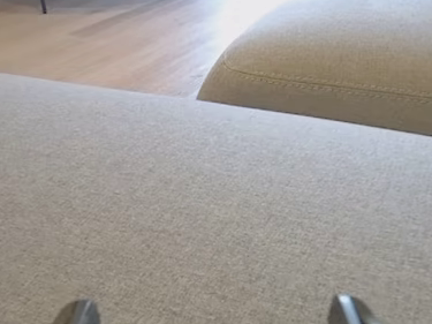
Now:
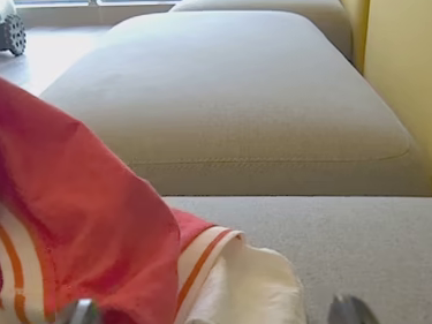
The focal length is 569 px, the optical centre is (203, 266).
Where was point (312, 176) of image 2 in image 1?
out of view
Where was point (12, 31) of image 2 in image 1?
out of view
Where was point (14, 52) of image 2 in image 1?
out of view
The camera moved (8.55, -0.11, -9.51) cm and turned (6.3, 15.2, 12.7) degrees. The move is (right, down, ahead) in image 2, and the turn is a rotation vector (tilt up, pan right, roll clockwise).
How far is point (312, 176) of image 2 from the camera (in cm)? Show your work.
Same point in image 1: out of view, so can't triangulate
Estimated depth ≈ 64.9 cm
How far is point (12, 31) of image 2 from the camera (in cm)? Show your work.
Same point in image 1: out of view, so can't triangulate
Estimated depth ≈ 294.3 cm
